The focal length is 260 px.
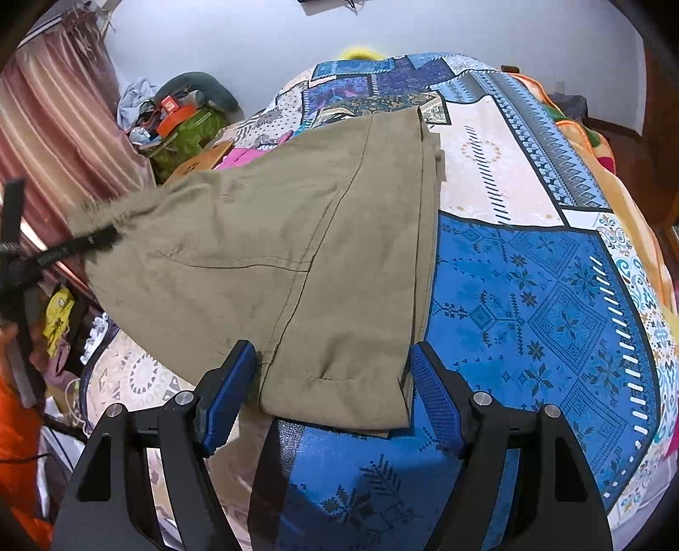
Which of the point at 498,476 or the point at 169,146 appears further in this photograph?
the point at 169,146

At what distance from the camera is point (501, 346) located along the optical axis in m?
0.12

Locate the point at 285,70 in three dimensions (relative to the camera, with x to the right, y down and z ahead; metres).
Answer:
(-0.272, -1.263, 1.183)

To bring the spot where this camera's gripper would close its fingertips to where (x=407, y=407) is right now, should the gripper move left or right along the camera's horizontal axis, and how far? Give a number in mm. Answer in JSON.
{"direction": "right", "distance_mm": 31}

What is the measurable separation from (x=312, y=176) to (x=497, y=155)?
233mm

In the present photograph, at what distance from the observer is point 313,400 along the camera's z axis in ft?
0.33

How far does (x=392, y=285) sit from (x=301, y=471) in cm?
10.0

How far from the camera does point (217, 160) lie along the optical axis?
72.4 centimetres

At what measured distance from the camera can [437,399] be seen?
0.257 ft

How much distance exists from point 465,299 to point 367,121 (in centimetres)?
21.8

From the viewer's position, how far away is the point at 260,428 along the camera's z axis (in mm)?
98

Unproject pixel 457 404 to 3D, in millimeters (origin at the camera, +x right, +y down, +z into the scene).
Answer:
(39, 38, 68)

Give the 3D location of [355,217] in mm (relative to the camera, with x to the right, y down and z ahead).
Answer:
(15, -39, 159)

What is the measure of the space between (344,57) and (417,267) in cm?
155.5

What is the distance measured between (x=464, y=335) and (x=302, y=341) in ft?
0.29

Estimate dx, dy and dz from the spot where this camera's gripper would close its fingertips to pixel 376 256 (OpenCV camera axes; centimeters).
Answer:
(2.4, -5.0, 1.5)

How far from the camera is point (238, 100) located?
137.5 cm

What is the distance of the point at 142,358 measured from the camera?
133mm

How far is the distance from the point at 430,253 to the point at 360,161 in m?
0.10

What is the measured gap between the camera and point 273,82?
4.128ft

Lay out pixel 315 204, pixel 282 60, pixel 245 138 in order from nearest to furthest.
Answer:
1. pixel 315 204
2. pixel 245 138
3. pixel 282 60

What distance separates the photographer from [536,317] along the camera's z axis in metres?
0.13

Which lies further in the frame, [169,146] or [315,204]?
[169,146]

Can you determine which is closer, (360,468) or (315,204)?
(360,468)

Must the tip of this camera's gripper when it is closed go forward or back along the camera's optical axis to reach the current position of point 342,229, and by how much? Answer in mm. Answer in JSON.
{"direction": "forward", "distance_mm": 24}

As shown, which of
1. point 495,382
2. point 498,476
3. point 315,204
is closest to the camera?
point 498,476

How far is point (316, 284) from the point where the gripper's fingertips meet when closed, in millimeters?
36
